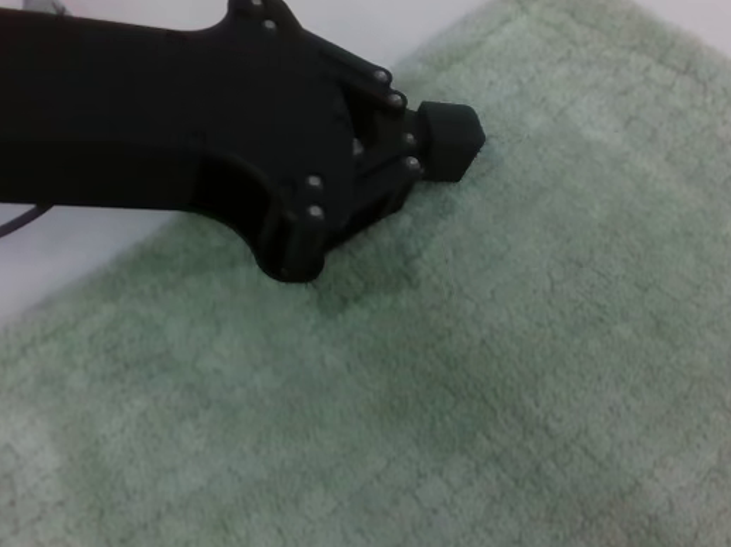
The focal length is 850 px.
> In this picture, how far from the camera is pixel (407, 370)? Measure in cm.
24.0 centimeters
> Give a pixel on the towel, and its distance along the optical axis in cm. If something is missing from the image, reply 'absent'.
(463, 419), 23.1 centimeters
